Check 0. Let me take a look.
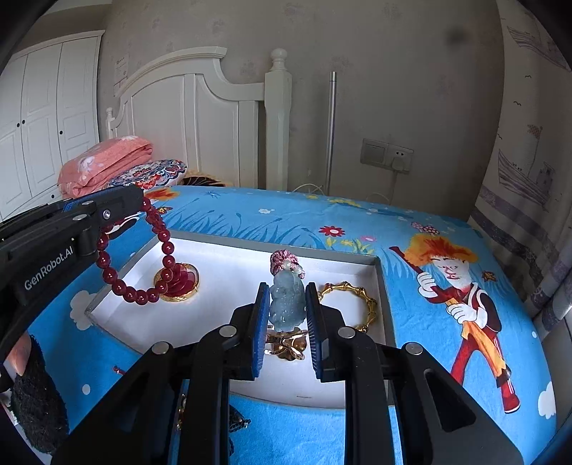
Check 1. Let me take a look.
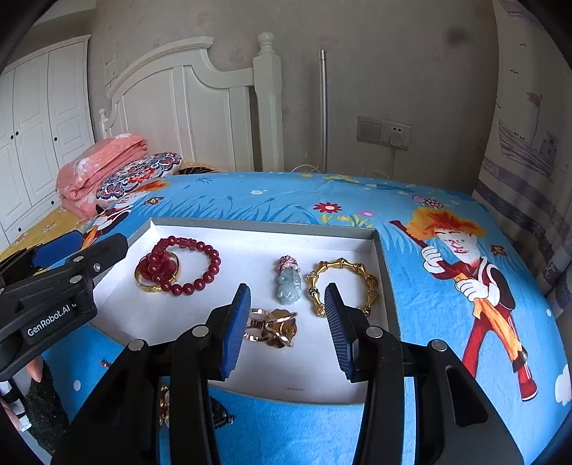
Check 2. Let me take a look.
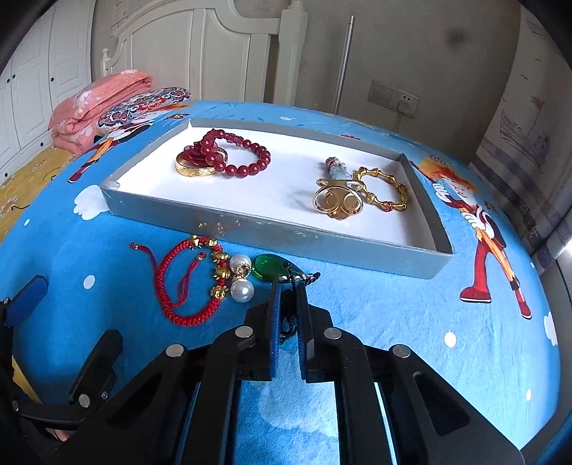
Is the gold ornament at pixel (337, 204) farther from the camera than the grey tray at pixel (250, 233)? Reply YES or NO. YES.
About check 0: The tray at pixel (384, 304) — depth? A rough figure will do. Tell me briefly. About 190 millimetres.
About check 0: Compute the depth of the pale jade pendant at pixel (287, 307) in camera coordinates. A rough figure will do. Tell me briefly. Close to 117 millimetres.
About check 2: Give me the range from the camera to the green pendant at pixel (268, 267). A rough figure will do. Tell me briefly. Around 137 millimetres.
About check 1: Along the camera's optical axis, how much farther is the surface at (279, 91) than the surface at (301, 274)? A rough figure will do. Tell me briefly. Estimated 416 millimetres.
